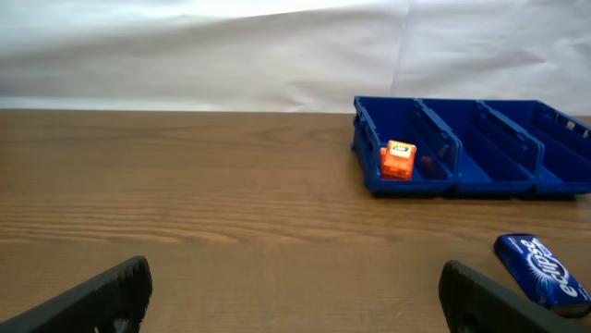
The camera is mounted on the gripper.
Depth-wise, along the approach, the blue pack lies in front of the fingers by 126 millimeters.
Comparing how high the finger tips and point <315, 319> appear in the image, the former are higher.
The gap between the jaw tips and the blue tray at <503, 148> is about 429 millimeters.
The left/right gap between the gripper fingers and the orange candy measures 122 millimeters to the right.
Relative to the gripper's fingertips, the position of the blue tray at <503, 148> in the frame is higher.
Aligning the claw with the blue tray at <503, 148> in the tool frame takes 272 millimeters to the right and 84 millimeters down.
